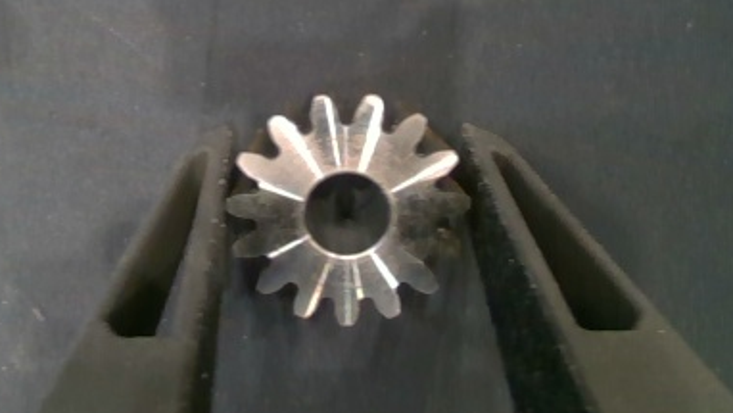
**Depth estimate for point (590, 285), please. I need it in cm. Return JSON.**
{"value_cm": 9.1}

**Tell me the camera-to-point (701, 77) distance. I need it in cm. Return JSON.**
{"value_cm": 13.0}

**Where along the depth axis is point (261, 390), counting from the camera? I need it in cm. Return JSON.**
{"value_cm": 14.4}

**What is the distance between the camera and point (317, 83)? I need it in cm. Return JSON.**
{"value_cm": 12.5}

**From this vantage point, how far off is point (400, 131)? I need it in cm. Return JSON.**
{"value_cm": 11.1}

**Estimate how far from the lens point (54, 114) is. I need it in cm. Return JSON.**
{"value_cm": 12.3}

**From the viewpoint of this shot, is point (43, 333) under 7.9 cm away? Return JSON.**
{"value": false}

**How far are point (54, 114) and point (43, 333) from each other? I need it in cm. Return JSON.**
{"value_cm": 5.1}

